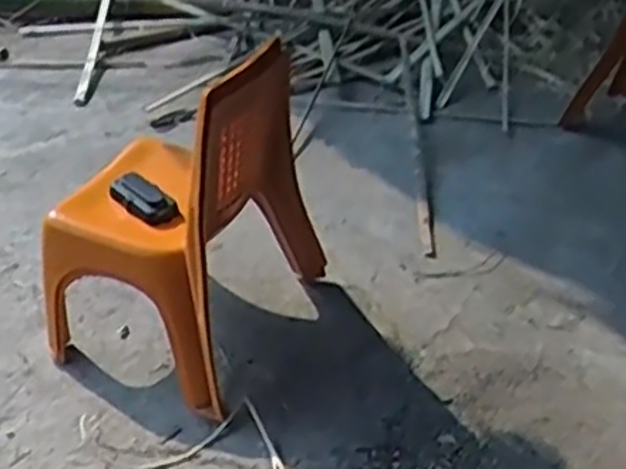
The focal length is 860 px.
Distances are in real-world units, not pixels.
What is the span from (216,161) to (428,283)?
0.594 m

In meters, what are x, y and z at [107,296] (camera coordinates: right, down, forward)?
(-0.348, 0.105, 1.447)

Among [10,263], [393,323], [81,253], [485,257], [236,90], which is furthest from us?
[485,257]

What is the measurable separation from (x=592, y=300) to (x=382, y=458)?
0.686 meters

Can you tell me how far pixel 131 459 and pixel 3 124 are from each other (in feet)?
4.204

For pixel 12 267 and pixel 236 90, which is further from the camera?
pixel 12 267

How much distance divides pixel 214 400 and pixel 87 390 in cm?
20.1

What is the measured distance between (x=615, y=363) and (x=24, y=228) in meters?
1.085

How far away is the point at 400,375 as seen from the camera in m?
1.266

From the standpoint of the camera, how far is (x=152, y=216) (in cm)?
123.5

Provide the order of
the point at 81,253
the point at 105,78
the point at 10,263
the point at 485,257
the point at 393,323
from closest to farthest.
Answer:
the point at 81,253 < the point at 393,323 < the point at 10,263 < the point at 485,257 < the point at 105,78

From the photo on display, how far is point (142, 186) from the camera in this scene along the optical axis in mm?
1267

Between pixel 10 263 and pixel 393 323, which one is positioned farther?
pixel 10 263

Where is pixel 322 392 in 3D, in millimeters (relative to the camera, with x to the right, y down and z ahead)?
(13, 220, 1200)

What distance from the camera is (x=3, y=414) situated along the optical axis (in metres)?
1.175

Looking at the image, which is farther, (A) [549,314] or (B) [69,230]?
(A) [549,314]

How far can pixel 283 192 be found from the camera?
4.550 ft

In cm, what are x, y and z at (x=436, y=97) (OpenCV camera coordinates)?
(37.1, -41.5, 262.2)

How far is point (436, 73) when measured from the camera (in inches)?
110.26

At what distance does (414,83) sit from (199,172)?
69.96 inches

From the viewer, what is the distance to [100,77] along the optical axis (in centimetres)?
248.0

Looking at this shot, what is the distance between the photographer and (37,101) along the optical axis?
228.8 cm

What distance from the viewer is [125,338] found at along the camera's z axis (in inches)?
52.96
